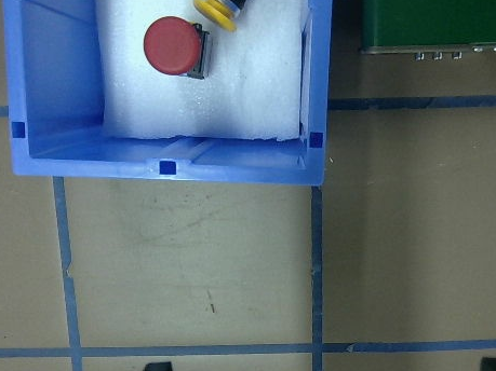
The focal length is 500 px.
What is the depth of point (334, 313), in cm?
49.0
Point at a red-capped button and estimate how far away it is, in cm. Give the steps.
Location: (171, 40)
Endpoints: (172, 16), (172, 74)
Size in the image = 74 - 16 = 58 px
Actual size ≈ 3.8 cm
Depth = focal length * actual size / size in the image = 500 * 3.8 / 58 = 32.8 cm
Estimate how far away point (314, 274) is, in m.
0.482
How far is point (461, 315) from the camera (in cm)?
49.1
